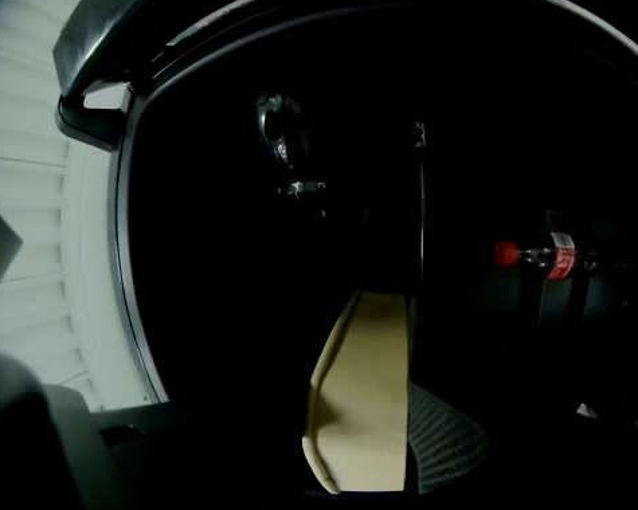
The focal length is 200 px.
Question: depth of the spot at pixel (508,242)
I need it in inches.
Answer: 7 in

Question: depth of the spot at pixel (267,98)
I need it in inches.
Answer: 4 in

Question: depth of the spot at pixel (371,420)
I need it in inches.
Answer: 3 in

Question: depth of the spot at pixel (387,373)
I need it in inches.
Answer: 3 in

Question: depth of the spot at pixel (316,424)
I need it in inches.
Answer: 3 in

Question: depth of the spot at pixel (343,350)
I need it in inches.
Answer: 4 in

